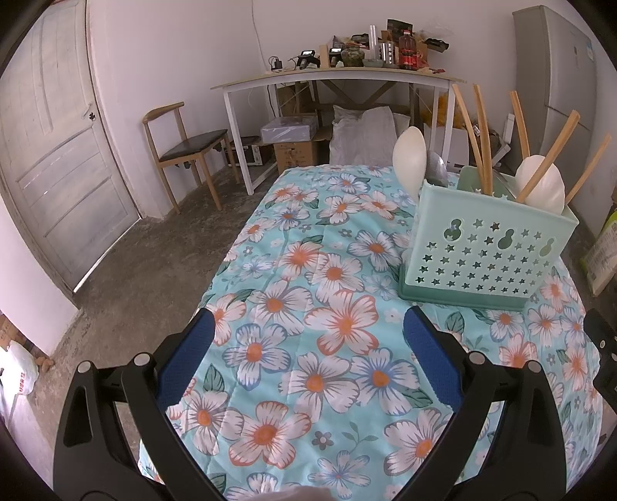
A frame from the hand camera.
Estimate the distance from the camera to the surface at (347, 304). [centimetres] 23.6
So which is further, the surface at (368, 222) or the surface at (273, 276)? surface at (368, 222)
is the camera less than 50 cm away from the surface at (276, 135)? no
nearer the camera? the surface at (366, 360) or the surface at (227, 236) surface at (366, 360)
